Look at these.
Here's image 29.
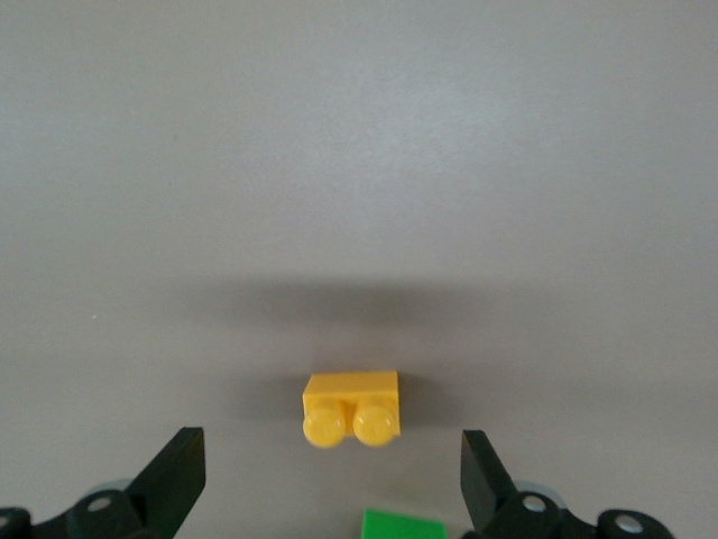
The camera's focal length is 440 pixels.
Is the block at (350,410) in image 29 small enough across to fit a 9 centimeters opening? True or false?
True.

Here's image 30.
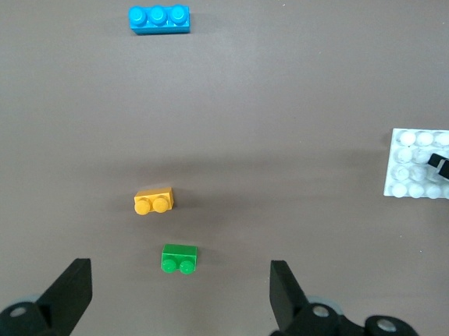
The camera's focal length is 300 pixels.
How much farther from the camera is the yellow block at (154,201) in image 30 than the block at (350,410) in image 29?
23.4 centimeters.

